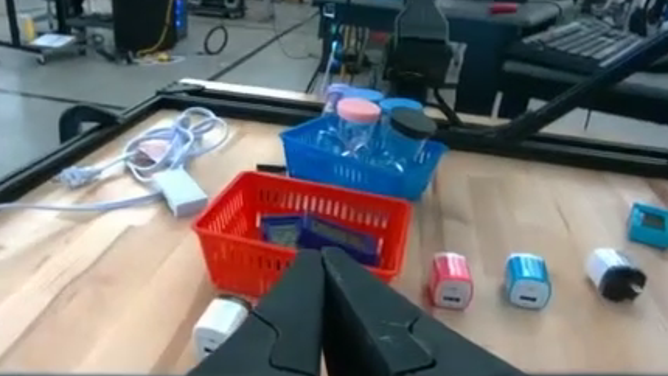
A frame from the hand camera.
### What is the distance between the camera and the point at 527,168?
68.6 centimetres

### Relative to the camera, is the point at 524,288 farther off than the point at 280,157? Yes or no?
no

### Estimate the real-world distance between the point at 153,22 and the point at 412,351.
490.9 centimetres

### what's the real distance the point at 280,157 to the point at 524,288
33.2 centimetres

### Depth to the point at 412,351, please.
6.4 centimetres

